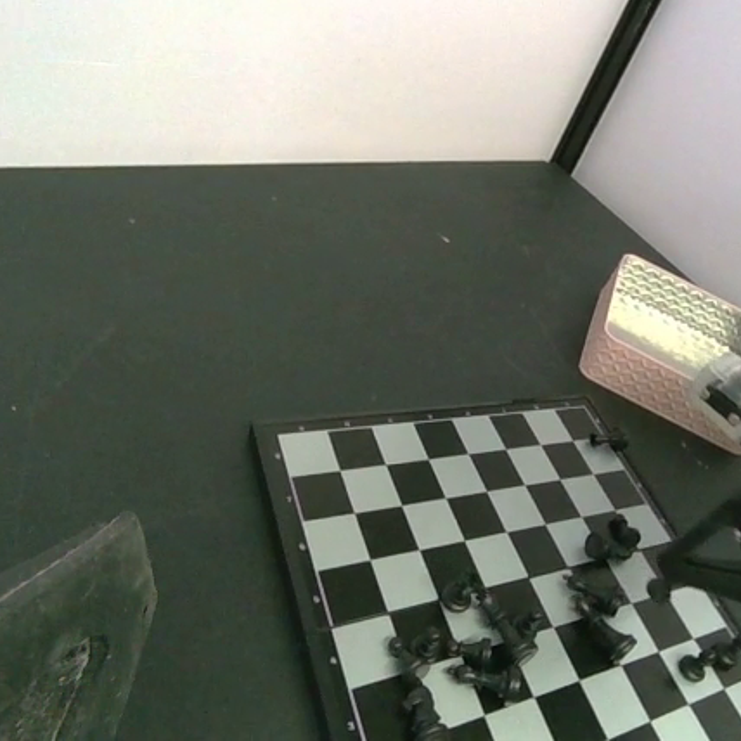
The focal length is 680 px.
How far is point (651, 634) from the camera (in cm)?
41.7
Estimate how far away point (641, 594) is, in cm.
43.8
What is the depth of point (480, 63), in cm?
81.3
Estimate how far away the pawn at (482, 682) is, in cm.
35.1
